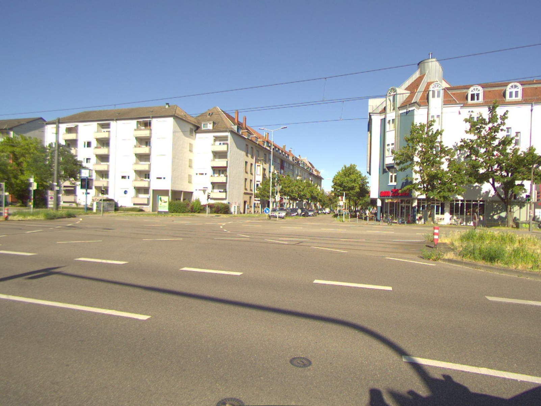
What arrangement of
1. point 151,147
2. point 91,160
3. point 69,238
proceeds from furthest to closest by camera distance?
point 91,160
point 151,147
point 69,238

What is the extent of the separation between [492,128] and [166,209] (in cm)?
3679

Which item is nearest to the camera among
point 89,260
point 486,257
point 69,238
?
point 89,260

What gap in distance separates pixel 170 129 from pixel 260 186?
1842 centimetres

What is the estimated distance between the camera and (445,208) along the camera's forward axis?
4072 centimetres

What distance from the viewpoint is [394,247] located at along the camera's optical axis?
38.3ft

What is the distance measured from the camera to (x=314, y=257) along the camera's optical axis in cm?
904

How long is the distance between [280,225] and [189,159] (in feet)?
132

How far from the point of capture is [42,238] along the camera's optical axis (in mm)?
11939

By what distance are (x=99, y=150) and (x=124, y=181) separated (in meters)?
6.97

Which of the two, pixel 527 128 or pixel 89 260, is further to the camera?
pixel 527 128

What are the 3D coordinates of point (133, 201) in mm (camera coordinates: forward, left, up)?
(55115, 22600, 250)

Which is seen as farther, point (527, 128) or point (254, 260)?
point (527, 128)

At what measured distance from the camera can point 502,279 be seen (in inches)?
273

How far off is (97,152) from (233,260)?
5847cm

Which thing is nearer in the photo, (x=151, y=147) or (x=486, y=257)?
(x=486, y=257)

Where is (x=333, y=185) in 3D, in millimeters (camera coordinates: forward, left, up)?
(59954, -11397, 2941)

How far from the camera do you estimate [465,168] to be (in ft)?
118

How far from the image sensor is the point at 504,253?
8479 mm

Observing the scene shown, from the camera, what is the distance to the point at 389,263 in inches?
329

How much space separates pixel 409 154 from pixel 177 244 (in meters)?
28.5

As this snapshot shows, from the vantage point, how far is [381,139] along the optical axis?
144 ft

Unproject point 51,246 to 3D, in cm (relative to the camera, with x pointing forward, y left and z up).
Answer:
(987, 647, -124)
